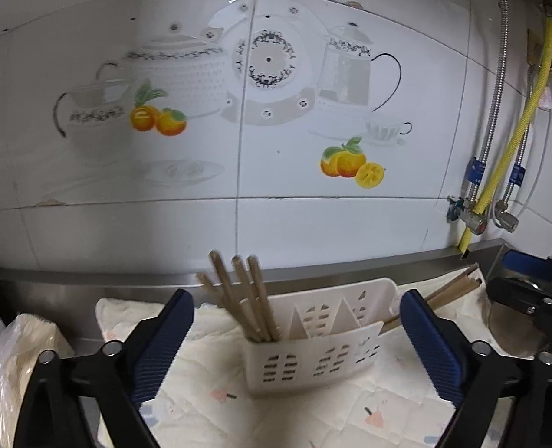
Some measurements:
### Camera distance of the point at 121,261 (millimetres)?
About 324 mm from the camera.

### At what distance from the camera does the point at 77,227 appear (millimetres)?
About 284 mm from the camera.

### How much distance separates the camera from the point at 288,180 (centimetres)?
Somewhere near 32.3 cm.

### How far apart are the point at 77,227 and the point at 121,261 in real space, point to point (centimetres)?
The distance is about 7.9 cm.

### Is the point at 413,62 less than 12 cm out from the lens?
no

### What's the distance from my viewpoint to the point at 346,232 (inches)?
15.0 in.

